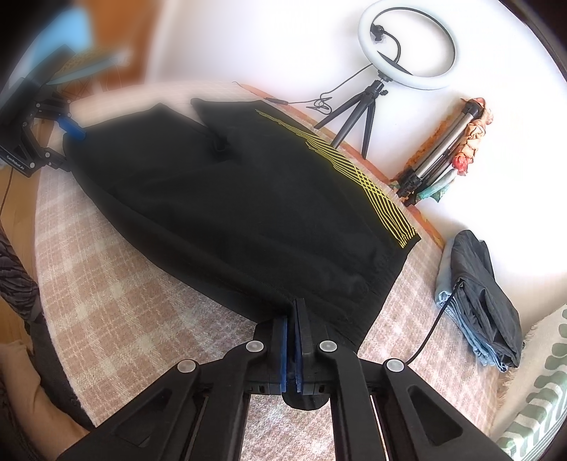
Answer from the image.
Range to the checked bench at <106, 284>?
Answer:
5.0 inches
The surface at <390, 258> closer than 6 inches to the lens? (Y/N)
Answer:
N
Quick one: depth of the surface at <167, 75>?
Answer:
38.8 inches
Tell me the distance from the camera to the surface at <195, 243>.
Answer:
6.8 inches
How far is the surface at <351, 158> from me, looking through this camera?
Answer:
17.4 inches
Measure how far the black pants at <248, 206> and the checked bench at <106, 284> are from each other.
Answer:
6.0 inches
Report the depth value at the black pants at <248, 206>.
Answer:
8.5 inches
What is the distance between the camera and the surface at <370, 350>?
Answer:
7.4 inches
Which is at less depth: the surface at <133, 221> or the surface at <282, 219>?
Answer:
The surface at <133, 221>
